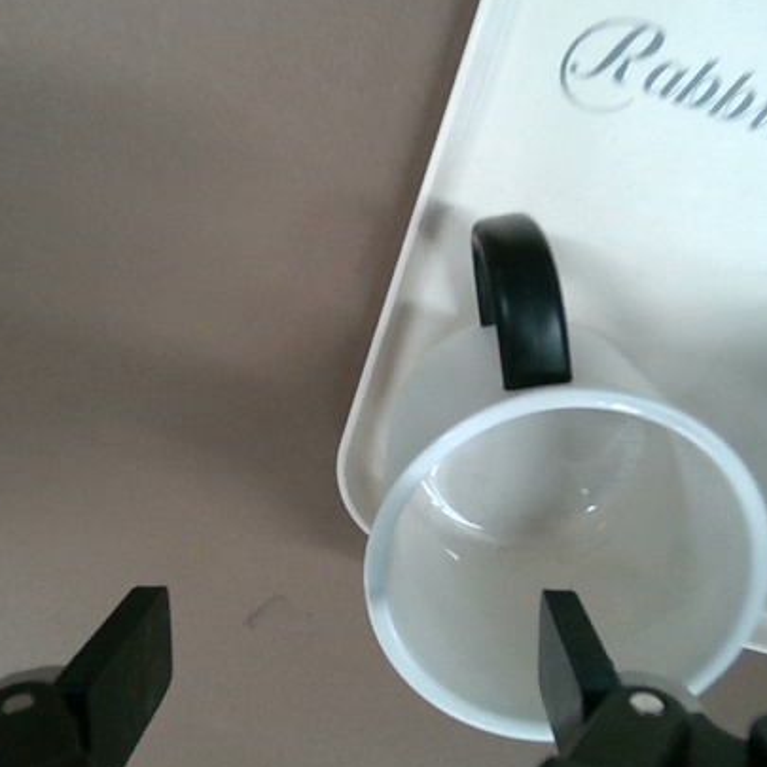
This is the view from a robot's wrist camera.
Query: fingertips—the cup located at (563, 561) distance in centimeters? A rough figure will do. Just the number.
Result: 11
